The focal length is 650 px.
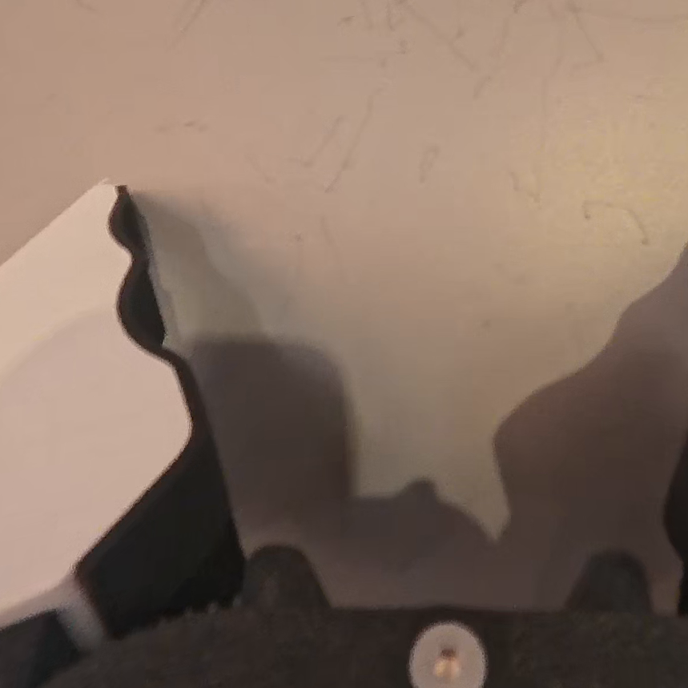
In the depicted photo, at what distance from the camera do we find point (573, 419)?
13.0 cm

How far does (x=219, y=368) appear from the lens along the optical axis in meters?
0.14

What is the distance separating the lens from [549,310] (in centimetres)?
12.9

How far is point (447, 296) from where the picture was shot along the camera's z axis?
0.434ft

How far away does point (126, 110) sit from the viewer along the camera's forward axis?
0.14 metres

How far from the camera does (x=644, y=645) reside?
5.3cm

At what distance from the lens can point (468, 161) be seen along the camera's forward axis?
0.424 ft

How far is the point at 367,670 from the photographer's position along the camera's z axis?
0.179 ft

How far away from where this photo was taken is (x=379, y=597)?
0.14 m
